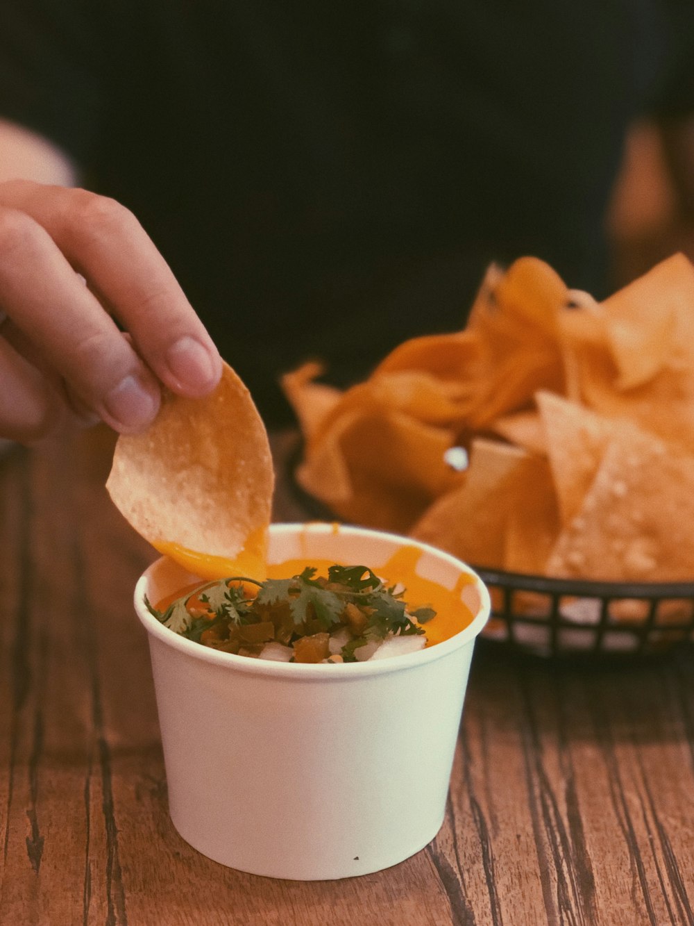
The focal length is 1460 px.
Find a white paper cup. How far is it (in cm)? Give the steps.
Position in the image: (310, 731)
Edge pixels: (174, 820), (488, 615)
Size in pixels = √((488 - 174)² + (820 - 615)²) = 375 px
Physical size ≈ 9.9 cm
Depth = focal length × physical size / size in pixels = 1460 × 9.9 / 375 = 38.5 cm
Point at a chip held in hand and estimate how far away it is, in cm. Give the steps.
Position in the image: (201, 481)
Edge pixels: (191, 399), (210, 577)
Size in pixels = √((210 - 191)² + (577 - 399)²) = 179 px
Physical size ≈ 5.2 cm
Depth = focal length × physical size / size in pixels = 1460 × 5.2 / 179 = 42.4 cm
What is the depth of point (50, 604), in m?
0.541
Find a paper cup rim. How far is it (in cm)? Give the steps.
Position in the image: (320, 669)
Edge pixels: (148, 633), (490, 608)
Size in pixels = √((490 - 148)² + (633 - 608)²) = 343 px
Physical size ≈ 8.9 cm
Depth = focal length × physical size / size in pixels = 1460 × 8.9 / 343 = 37.9 cm
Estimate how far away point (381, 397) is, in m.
0.538
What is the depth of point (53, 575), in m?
0.565
